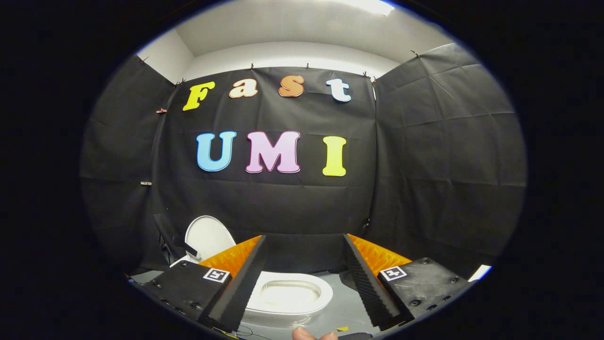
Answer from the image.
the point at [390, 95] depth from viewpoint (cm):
89.9
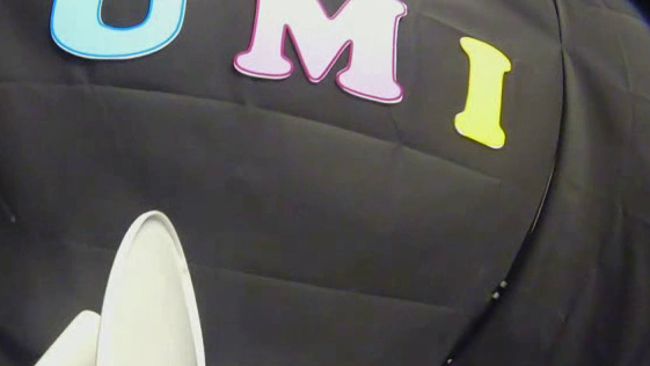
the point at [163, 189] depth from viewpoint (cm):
78.0
